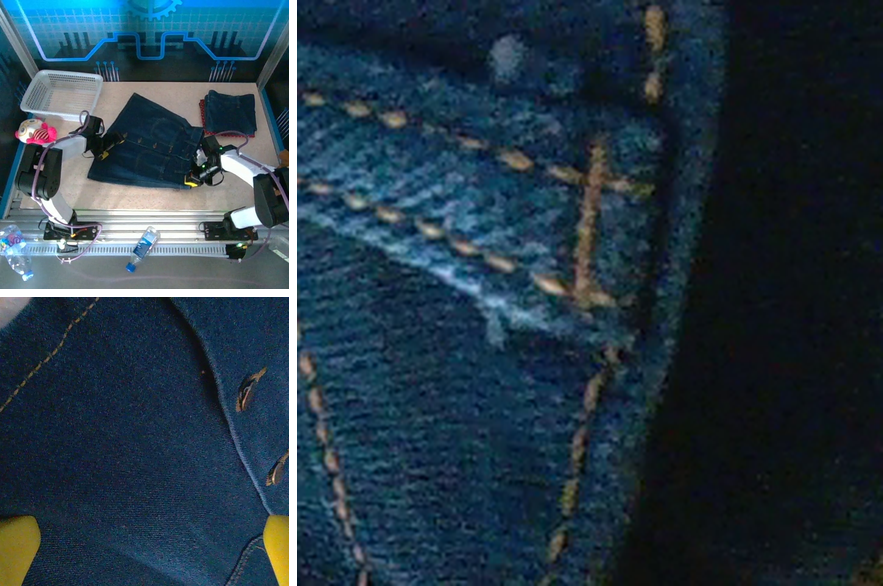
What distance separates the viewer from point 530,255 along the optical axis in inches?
3.36

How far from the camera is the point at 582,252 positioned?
84 mm

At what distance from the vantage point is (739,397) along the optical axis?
0.311 ft

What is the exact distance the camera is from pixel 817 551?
3.91 inches

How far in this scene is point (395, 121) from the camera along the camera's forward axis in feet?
0.29

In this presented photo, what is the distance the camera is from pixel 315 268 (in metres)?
0.10

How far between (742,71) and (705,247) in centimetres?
1.5

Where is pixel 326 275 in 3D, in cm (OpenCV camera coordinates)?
(-2.6, -0.2, 10.5)

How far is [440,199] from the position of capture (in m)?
0.09

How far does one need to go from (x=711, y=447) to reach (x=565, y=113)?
0.114 feet

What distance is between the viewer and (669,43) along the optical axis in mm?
77

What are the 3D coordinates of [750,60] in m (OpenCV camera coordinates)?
(0.011, -0.017, 0.079)

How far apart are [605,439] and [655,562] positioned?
2.3 centimetres

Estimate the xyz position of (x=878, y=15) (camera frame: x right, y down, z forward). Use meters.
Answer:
(0.019, -0.019, 0.074)

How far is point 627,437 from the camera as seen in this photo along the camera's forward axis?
88 millimetres
